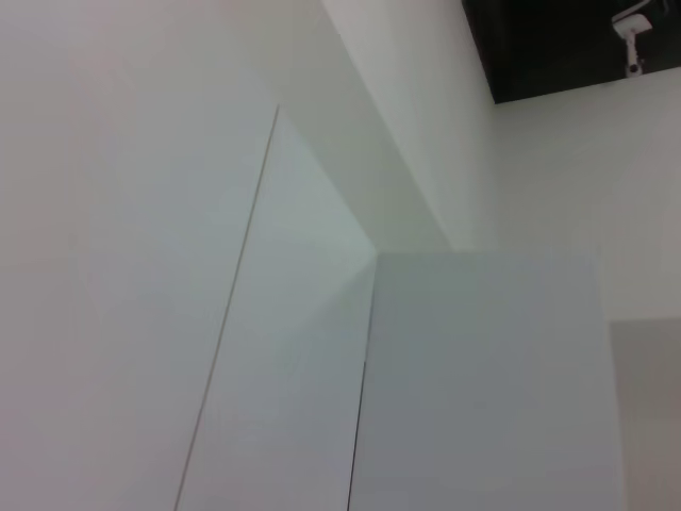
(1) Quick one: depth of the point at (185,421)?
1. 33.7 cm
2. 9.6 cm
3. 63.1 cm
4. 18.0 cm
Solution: 3.
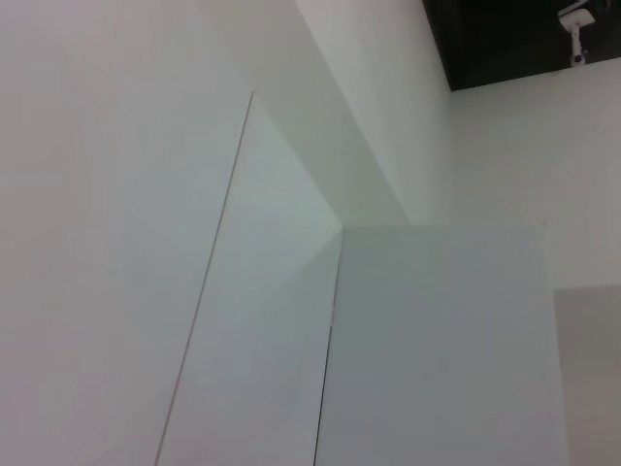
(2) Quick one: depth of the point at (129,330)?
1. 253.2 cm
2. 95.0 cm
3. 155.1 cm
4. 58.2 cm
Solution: 4.
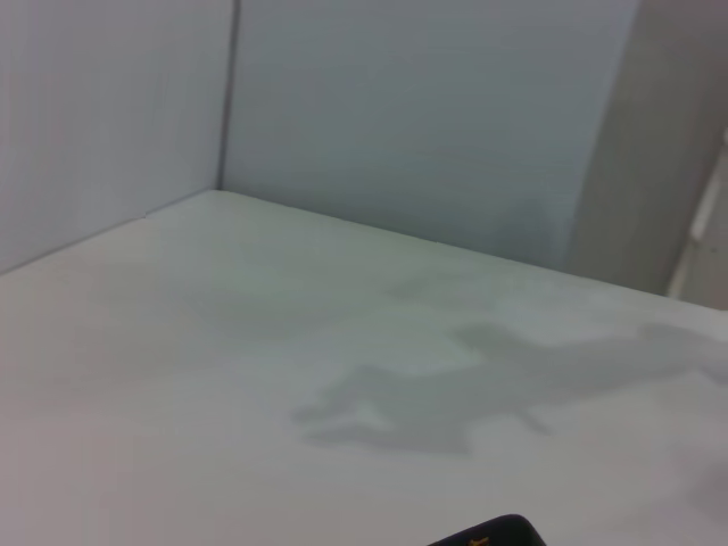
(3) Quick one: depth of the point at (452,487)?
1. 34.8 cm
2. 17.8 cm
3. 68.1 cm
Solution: 1.
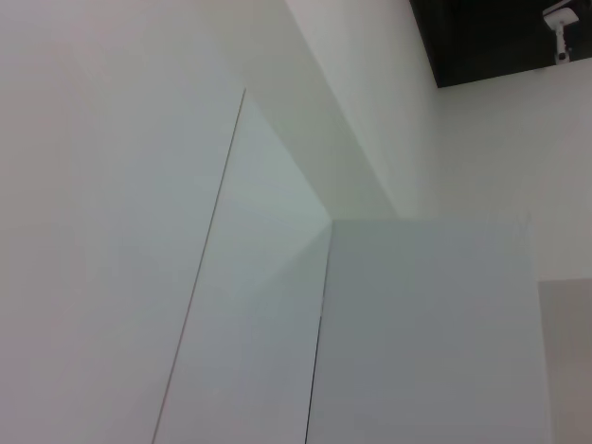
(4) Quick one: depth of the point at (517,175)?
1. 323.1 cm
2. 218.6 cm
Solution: 2.
